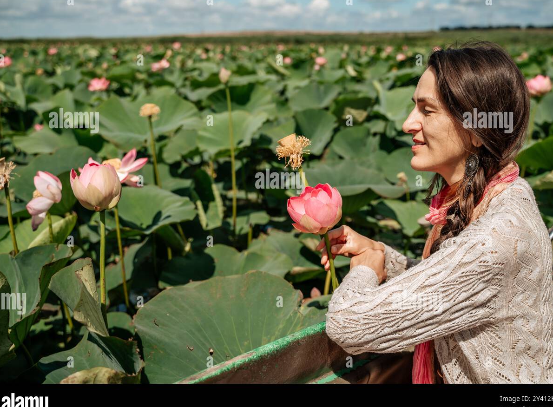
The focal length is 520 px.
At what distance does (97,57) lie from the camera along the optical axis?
34.4 feet

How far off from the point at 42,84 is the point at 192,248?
334 cm

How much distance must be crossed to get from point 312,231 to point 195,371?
1.51ft

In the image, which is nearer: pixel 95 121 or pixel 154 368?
pixel 154 368

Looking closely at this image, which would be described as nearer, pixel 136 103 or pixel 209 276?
pixel 209 276

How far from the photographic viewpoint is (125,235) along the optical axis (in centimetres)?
185

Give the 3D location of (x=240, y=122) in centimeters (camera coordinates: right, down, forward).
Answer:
(-19, -43, 280)

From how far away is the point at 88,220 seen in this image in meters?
2.35

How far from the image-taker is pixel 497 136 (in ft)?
3.42

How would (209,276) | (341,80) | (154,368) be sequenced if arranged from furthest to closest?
(341,80)
(209,276)
(154,368)

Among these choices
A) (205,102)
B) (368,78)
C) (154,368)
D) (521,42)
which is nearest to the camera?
(154,368)

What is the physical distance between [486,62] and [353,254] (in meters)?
0.51

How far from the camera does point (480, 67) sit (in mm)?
1044

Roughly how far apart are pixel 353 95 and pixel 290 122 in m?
1.27

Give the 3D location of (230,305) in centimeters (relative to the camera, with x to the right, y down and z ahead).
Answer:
(-12, 25, 131)

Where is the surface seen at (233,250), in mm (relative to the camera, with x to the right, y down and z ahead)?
(-163, 181, 2005)

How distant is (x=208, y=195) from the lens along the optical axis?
99.1 inches

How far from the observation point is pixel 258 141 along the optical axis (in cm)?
306

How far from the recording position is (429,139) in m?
1.11

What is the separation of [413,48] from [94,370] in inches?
575

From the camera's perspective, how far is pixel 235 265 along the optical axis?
1917 mm

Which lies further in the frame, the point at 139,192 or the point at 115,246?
the point at 115,246

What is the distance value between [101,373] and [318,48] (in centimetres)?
1309
